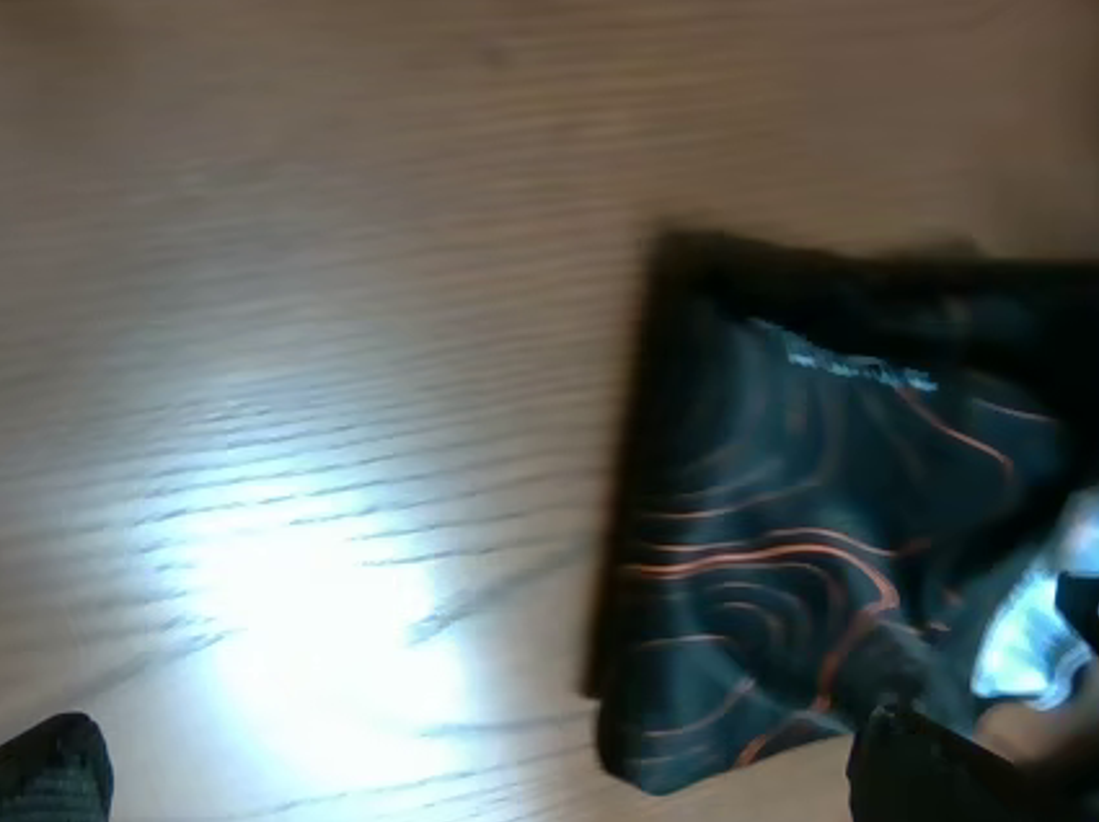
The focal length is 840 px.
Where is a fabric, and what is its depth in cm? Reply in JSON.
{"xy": [880, 399], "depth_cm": 26.4}
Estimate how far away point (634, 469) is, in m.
0.271
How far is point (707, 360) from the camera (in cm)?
24.3
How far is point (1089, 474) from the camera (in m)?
0.302
